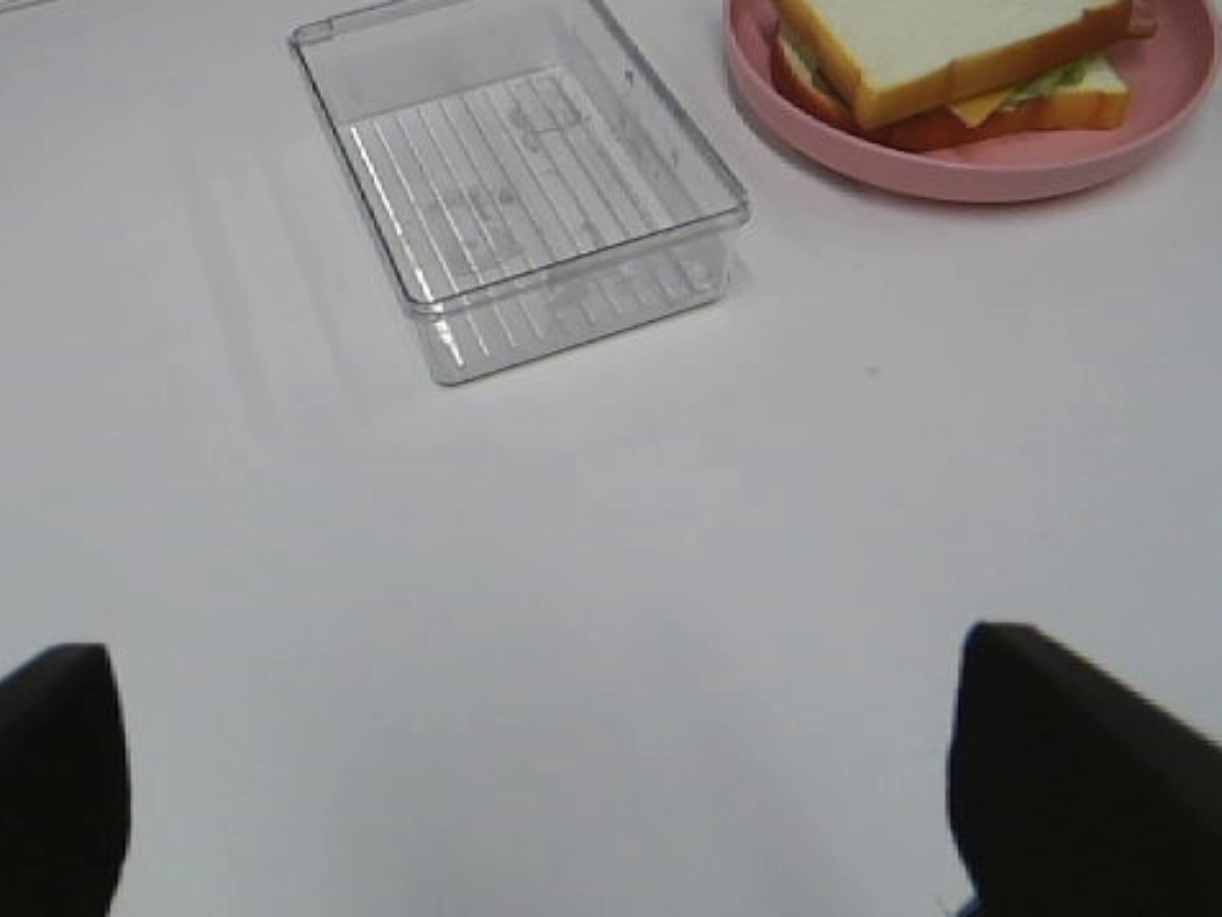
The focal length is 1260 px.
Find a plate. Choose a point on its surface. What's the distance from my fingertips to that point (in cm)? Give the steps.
Where the fingertips would meet: at (530, 722), depth ≈ 12.1 cm
Plate: at (1169, 67), depth ≈ 55.0 cm
Ahead = object depth - fingertip depth = 55.0 - 12.1 = 42.9 cm
Right of the fingertips ≈ 27.5 cm
Down from the fingertips ≈ -17.1 cm
Straight-line distance = sqrt(ahead^2 + right^2 + down^2) = sqrt(42.9^2 + 27.5^2 + (-17.1)^2) = 53.8 cm
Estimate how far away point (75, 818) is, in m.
0.107
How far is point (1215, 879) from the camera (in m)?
0.080
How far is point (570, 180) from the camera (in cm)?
55.1
